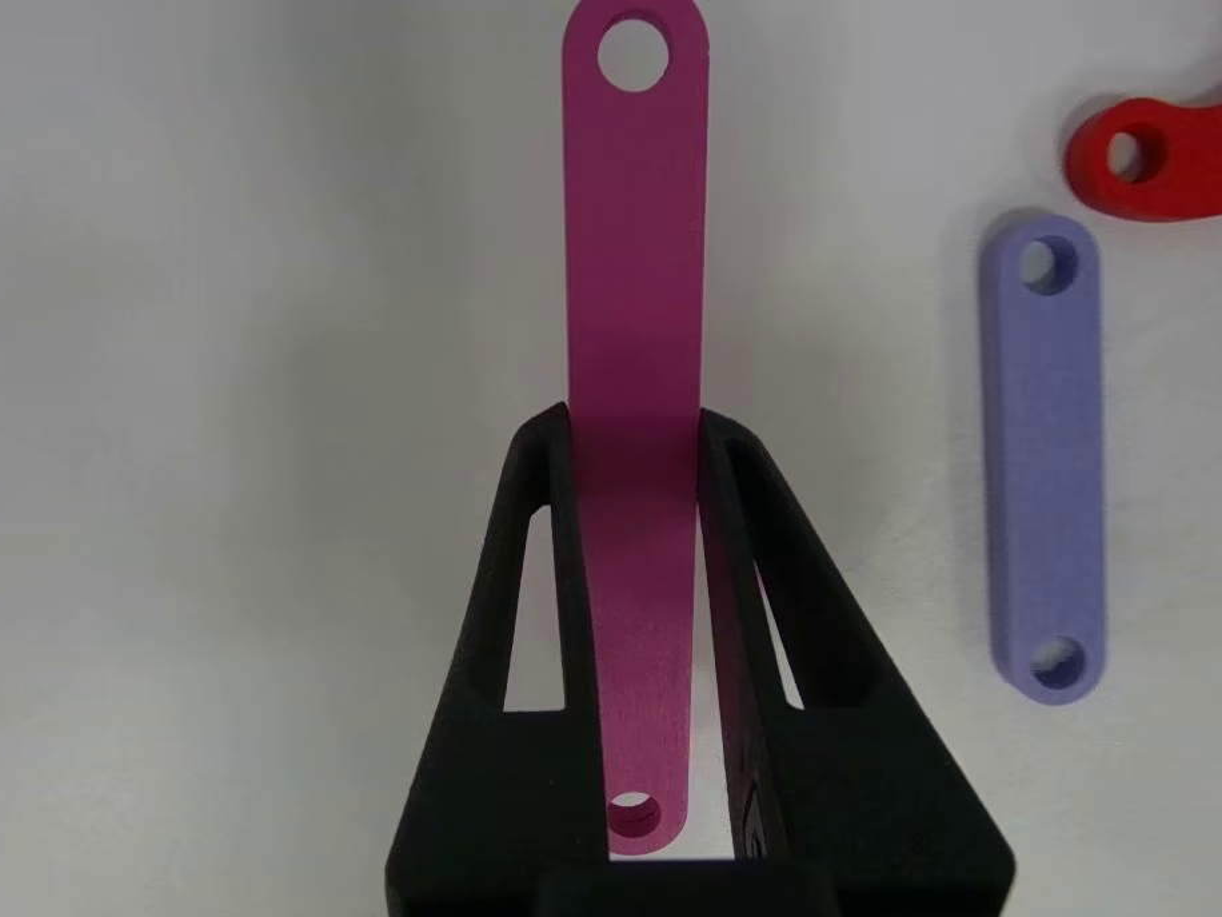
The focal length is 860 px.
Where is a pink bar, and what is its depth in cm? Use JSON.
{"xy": [631, 131], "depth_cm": 10.7}
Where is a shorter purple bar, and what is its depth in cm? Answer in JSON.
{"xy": [1041, 311], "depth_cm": 14.8}
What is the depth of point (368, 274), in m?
0.155
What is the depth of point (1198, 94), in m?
0.150
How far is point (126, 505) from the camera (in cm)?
16.1
